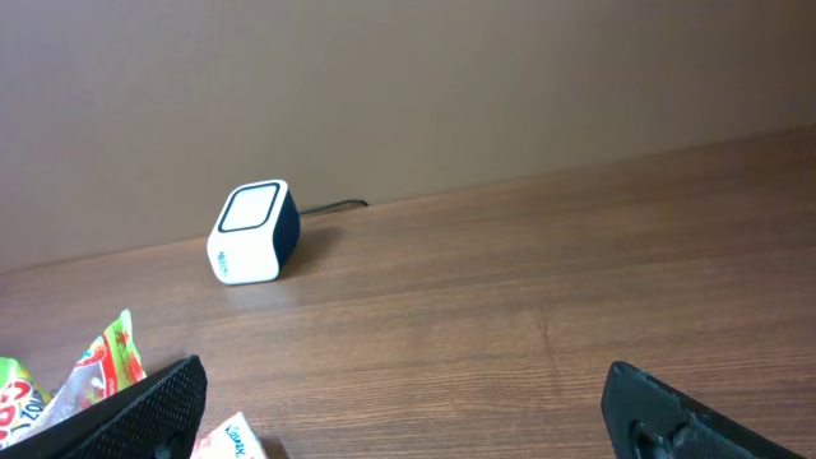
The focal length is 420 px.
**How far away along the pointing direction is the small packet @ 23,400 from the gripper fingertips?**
Around 6.5 in.

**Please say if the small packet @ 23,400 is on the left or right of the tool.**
Left.

